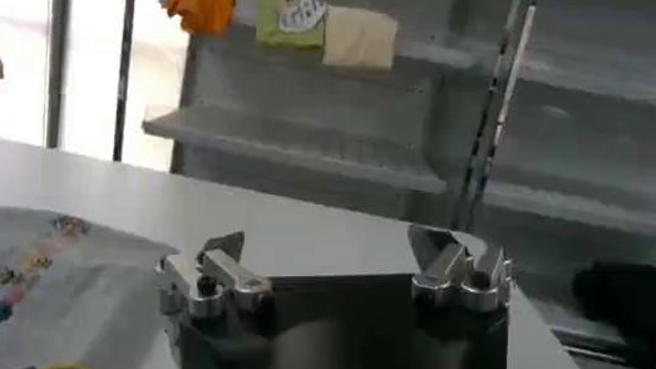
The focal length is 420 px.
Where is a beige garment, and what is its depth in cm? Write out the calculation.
Pixel: (360, 29)
Endpoints: (325, 34), (394, 43)
Span in pixels = sqrt((394 - 325)^2 + (43 - 34)^2) = 70 px
Actual span: about 18.7 cm
Distance from the camera = focal length * actual span / span in pixels = 420 * 18.7 / 70 = 112.2 cm
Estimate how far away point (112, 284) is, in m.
0.368
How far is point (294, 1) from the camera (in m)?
1.133
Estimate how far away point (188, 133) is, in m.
1.195
